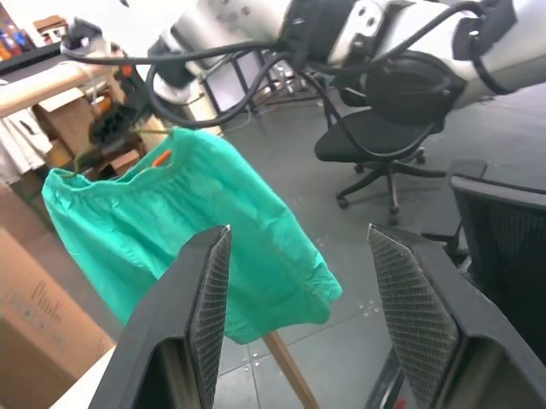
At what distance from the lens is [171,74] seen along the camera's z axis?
30.5 cm

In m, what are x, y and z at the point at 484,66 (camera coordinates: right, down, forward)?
(0.154, -0.100, 0.243)

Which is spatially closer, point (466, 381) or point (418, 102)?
point (466, 381)

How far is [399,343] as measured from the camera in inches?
3.34

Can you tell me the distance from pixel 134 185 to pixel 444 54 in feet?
1.147

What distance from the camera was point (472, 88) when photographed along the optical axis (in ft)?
0.837

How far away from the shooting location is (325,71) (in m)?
0.275

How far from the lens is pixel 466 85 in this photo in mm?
254

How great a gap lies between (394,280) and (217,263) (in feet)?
0.151

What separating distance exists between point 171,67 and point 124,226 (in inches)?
8.66

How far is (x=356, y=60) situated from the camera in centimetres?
26.4

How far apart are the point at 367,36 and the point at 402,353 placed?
0.238 meters

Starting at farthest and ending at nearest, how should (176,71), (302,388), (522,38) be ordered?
(302,388) > (176,71) > (522,38)

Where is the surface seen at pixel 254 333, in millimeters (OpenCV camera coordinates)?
(-31, 219, 559)

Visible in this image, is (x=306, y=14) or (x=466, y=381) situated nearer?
(x=466, y=381)

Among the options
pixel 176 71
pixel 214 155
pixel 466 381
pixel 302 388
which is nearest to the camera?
pixel 466 381

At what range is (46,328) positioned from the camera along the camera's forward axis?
1.061m

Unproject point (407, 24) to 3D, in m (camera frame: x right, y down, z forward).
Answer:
(0.099, -0.133, 0.246)

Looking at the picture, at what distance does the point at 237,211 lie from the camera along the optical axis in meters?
0.419

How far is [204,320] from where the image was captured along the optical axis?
67mm

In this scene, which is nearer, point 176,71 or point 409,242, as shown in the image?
point 409,242

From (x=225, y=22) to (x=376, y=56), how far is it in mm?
123
